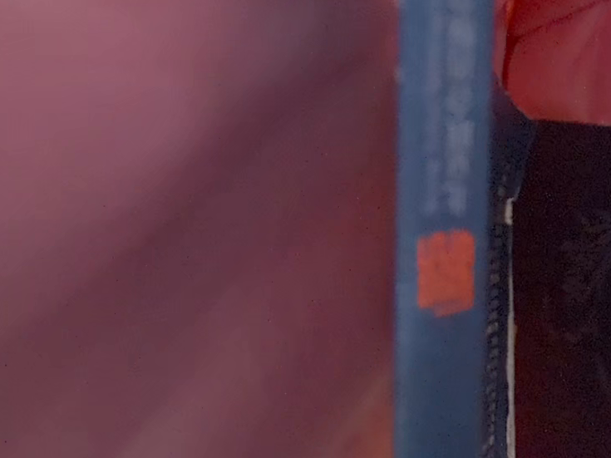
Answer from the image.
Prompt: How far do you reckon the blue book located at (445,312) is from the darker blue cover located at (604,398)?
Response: About 107 millimetres

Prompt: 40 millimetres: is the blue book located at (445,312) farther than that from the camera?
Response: Yes

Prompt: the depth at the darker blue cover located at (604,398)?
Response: About 130 millimetres

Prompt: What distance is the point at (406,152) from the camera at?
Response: About 53 millimetres

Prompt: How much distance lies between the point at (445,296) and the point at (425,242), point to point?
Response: About 5 millimetres

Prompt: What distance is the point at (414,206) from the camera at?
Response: About 53 millimetres

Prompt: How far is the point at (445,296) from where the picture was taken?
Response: About 52 millimetres

